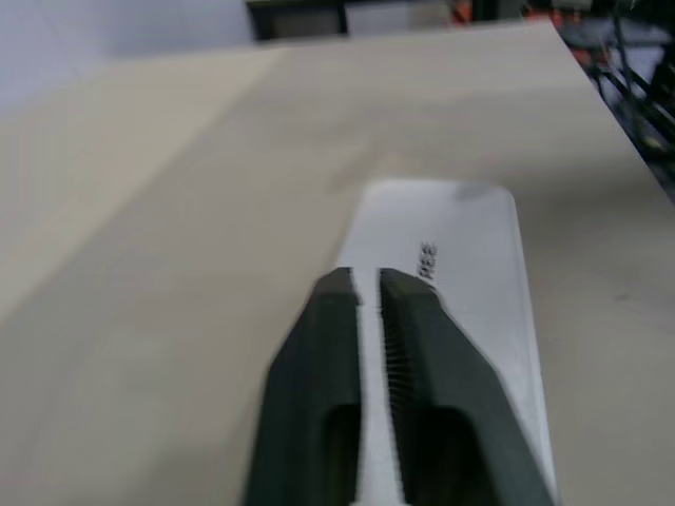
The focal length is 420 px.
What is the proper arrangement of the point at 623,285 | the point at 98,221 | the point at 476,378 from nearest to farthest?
the point at 476,378, the point at 623,285, the point at 98,221

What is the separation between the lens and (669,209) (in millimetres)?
242

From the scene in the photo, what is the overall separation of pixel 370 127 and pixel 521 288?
0.23m

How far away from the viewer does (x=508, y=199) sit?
264 millimetres

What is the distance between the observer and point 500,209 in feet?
0.84

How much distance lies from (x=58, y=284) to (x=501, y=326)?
26.4cm

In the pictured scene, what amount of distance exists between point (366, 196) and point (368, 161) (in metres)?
0.06

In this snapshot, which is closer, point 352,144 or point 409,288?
point 409,288

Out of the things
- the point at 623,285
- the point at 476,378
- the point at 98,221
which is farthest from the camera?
the point at 98,221

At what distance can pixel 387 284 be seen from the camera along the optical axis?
0.09 m

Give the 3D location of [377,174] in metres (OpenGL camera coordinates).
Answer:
(0.030, 0.060, -0.311)

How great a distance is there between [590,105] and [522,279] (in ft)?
0.82

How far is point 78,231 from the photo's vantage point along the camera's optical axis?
0.31 m

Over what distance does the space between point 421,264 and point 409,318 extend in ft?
0.51

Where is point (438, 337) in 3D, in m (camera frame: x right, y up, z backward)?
(0.017, -0.014, -0.069)

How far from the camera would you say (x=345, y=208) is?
0.28 meters

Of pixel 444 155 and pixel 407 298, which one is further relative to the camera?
pixel 444 155

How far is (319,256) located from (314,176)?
100 mm

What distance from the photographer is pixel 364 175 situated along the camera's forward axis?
31.2cm

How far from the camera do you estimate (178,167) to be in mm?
376

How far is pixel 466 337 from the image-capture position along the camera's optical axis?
71 mm

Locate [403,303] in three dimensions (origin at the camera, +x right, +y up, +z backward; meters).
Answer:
(0.012, -0.009, -0.077)
